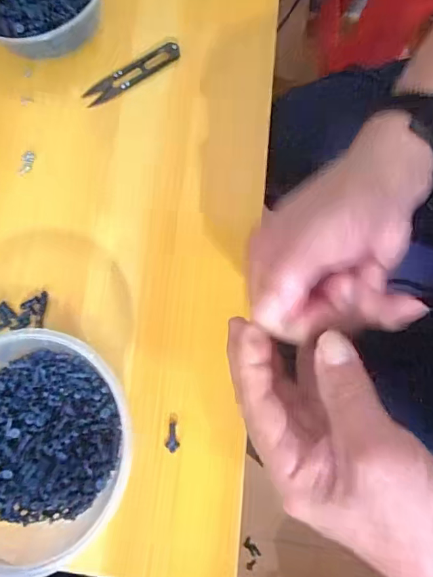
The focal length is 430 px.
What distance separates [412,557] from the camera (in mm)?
203

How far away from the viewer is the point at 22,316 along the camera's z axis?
354mm

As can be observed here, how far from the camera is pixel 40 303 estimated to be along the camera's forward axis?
35.7 cm

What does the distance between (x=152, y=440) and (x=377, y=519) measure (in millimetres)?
202

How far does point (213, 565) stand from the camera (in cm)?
35.3

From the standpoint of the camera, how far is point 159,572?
34.6cm

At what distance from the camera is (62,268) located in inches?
14.30

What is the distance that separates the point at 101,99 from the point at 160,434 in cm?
30.3

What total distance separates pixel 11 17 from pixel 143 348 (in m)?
0.324

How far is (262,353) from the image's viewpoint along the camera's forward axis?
243 mm

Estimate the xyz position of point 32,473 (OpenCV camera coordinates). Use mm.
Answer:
(-134, 123, 320)

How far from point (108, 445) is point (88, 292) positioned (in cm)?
12.0

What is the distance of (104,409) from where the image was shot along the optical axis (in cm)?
32.8

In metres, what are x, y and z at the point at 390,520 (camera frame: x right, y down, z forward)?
(0.070, 0.092, 0.204)

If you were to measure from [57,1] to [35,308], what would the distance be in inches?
11.23

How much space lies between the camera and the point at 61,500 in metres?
0.325

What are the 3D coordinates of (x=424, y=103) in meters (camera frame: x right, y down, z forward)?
(0.120, -0.114, 0.247)
